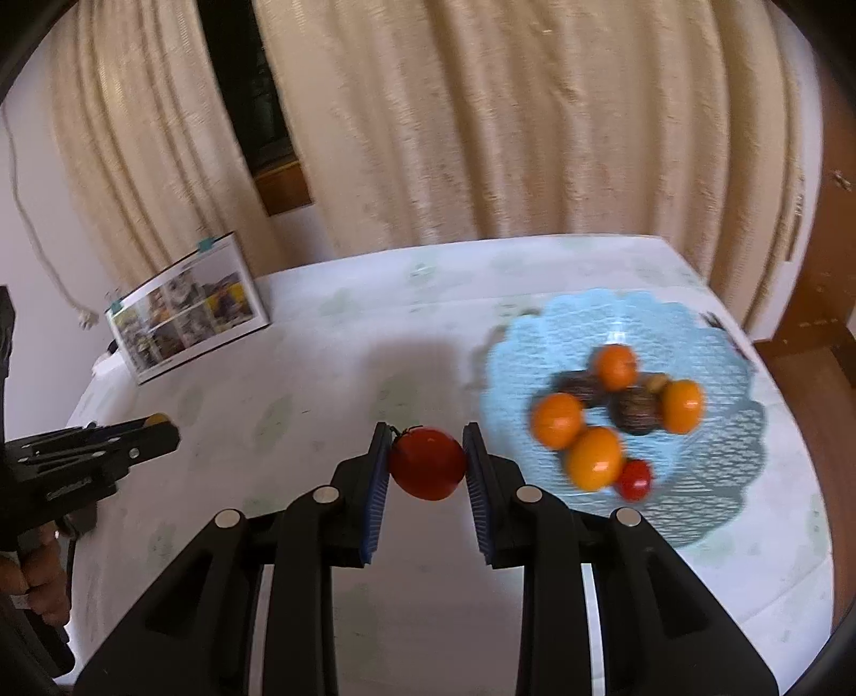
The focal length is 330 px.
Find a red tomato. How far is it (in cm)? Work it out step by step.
Pixel: (426, 460)
Edge pixels: (394, 441), (458, 484)
Size in the image = √((458 - 394)² + (484 - 441)²) = 77 px
True size ≈ 2.7 cm
Distance from the camera = focal length × true size / size in the image = 330 × 2.7 / 77 = 11.6 cm
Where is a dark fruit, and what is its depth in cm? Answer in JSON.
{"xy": [634, 411], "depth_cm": 19.5}
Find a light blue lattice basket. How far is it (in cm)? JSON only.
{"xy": [581, 317], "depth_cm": 25.6}
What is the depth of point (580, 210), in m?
0.526
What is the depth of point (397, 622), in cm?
15.3
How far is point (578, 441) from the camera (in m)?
0.186
